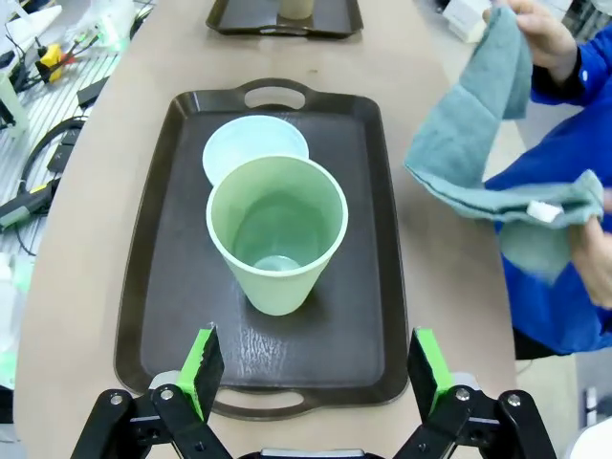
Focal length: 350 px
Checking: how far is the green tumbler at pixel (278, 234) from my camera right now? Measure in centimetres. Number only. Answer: 32.2
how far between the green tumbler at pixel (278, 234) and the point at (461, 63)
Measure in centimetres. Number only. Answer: 234.1
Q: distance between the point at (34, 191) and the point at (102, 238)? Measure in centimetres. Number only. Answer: 29.9
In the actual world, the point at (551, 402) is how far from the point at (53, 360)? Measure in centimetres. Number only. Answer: 167.3
